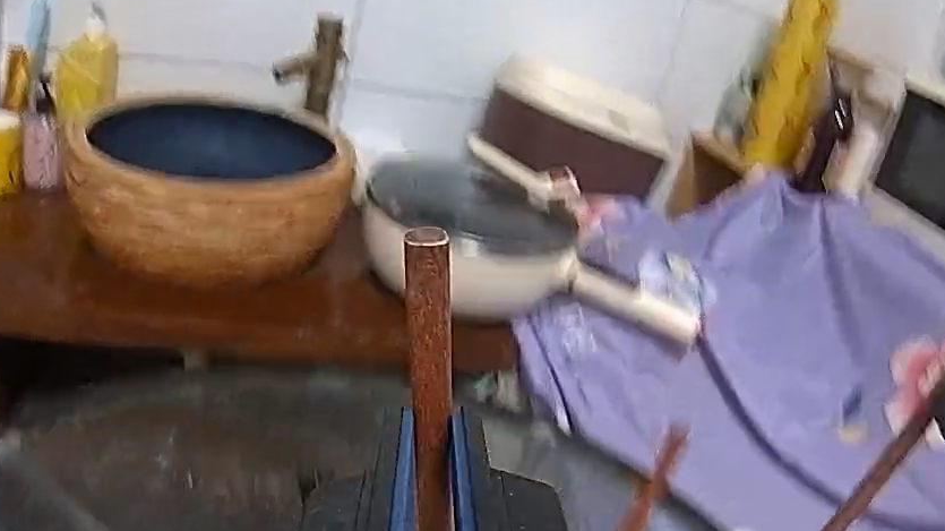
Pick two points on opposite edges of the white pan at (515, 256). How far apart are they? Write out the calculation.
Physical size ≈ 44.2 cm
Opposite edges: (365, 202), (698, 333)
Size in the image = √((698 - 365)² + (333 - 202)²) = 358 px
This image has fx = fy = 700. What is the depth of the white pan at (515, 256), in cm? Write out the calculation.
Distance = focal length · physical size / size in the image = 700 · 44.2 / 358 = 86.4 cm
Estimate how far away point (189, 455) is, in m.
0.565
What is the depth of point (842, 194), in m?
1.032
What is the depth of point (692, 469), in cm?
78.9
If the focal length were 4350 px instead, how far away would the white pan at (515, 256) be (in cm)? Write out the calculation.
Distance = focal length · physical size / size in the image = 4350 · 44.2 / 358 = 537.1 cm
